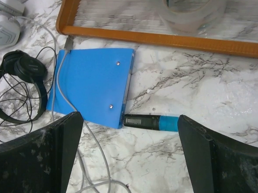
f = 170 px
Compared with point (57, 151), is point (246, 90) farther from the camera? Yes.
Compared with the marker located at (150, 121), is point (103, 22) farther from the camera? Yes.
Compared with point (13, 165), is point (205, 1) farther from the camera? Yes.
Compared with point (110, 130), is point (11, 184) farther from the camera? No.
How far does the marker located at (150, 121) sit from point (11, 184) (inches)? 10.0 inches.
